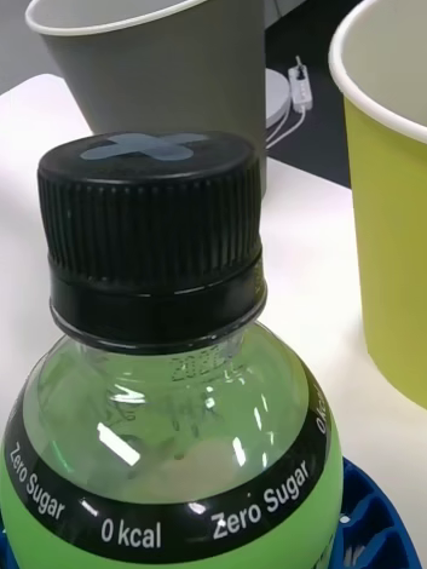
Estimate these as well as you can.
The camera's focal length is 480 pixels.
**Question:** Is the green bin seen at (x=426, y=237) or point (x=323, y=109) the nearer one?
**Answer:** The green bin seen at (x=426, y=237).

**Question:** Report the depth value at point (x=306, y=49). Roughly is fine.
**Answer:** 2.32 m.

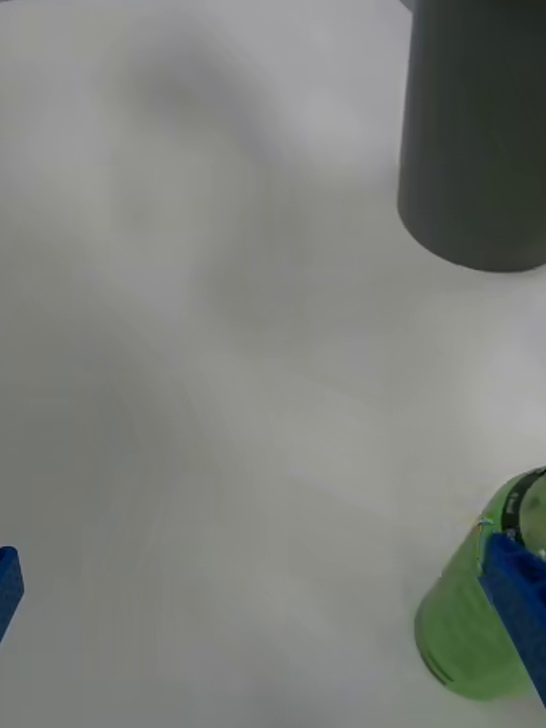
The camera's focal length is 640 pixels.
**Question:** Is the bottle seen at (x=468, y=632) or point (x=183, y=601) the nearer one?
**Answer:** The bottle seen at (x=468, y=632).

**Question:** Report the depth value at point (x=57, y=110). Roughly is fine.
**Answer:** 0.66 m.

